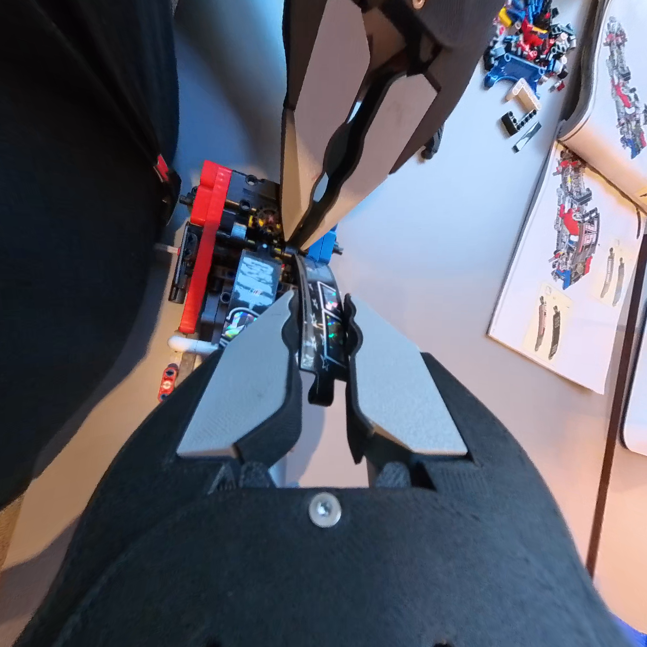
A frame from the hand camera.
- Which of these is closer to the viewer: the model located at column 224, row 245 or the point at column 608, row 559?
- The model located at column 224, row 245 is nearer the lens.
- Tell me if the point at column 289, row 458 is nearer to the camera than 10 centimeters. True or false?
- False
- What's the camera depth reading for the point at column 463, row 32, in centimeters?
- 11.8 centimeters or so.
